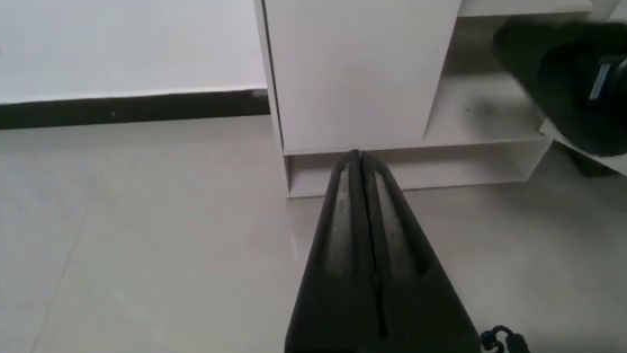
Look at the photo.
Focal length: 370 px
Q: Which has the larger distance to the camera, pixel <494, 239> or pixel <87, 162>?
A. pixel <87, 162>
B. pixel <494, 239>
A: A
Q: Which object lies further away from the lens, pixel <38, 49> or pixel <5, 306>?
A. pixel <38, 49>
B. pixel <5, 306>
A: A
Q: What's the depth to pixel <528, 12>?
A. 29.1 centimeters
B. 44.1 centimeters
A: B
Q: Give the depth of pixel <469, 186> relative to the camera.
A. 32.0 centimeters
B. 16.0 centimeters
C. 64.0 centimeters
D. 8.0 centimeters
A: C
Q: Please report the distance between the lens and pixel <37, 120>.
A. 71.4 centimeters
B. 32.9 centimeters
A: A
Q: dist pixel <87, 162> to pixel <37, 120>?
A. 14.1 centimeters
B. 6.9 centimeters
C. 3.4 centimeters
A: A
